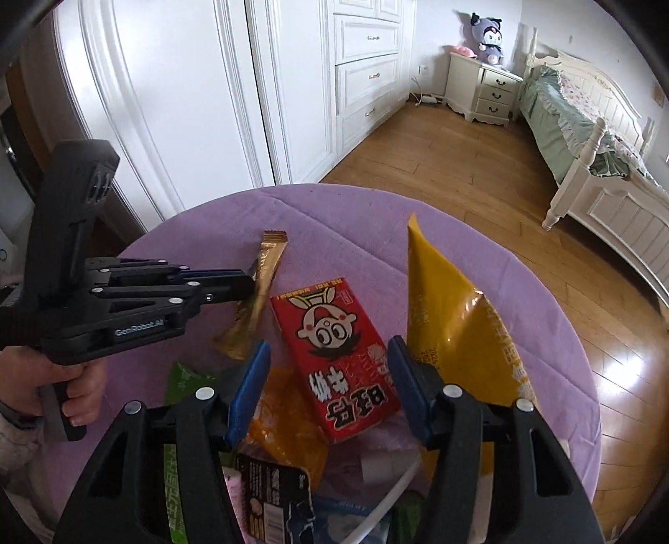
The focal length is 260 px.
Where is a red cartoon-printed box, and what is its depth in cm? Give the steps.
Location: (338, 350)
Edges: (300, 371), (380, 338)
Apparent span = √((380 - 300)² + (371 - 338)²) = 87 px
True span ≈ 4.4 cm
Distance from the camera = focal length · true span / apparent span = 260 · 4.4 / 87 = 13.1 cm
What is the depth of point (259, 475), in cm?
10.5
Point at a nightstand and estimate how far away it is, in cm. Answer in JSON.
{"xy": [481, 91], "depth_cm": 147.1}
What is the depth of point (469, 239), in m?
0.20
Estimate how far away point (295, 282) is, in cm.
18.7
